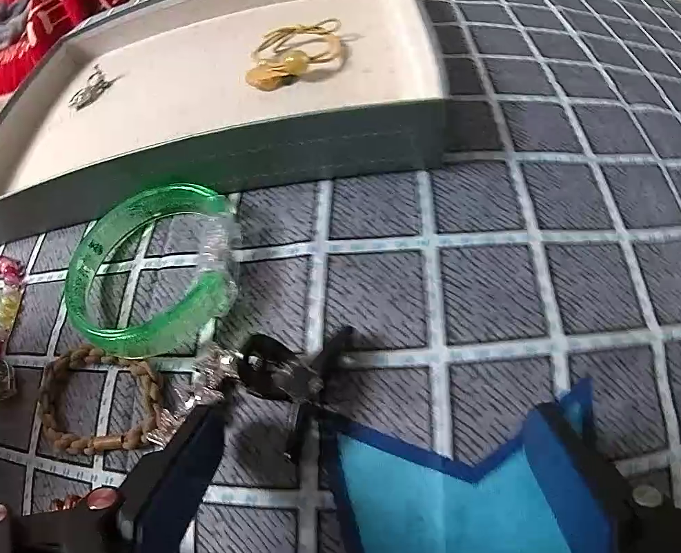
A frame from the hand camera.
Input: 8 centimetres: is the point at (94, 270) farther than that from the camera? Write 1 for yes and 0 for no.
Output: 1
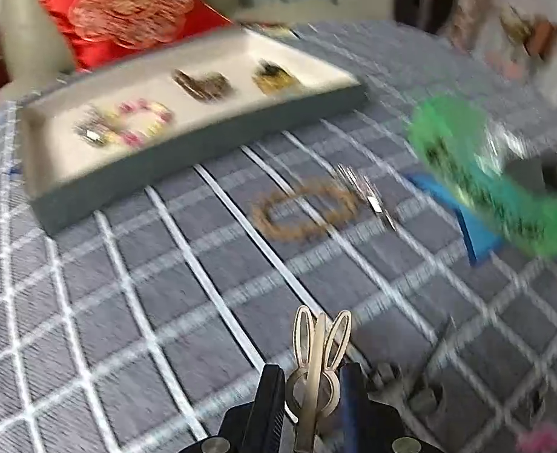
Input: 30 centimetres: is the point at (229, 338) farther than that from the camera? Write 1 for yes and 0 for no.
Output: 0
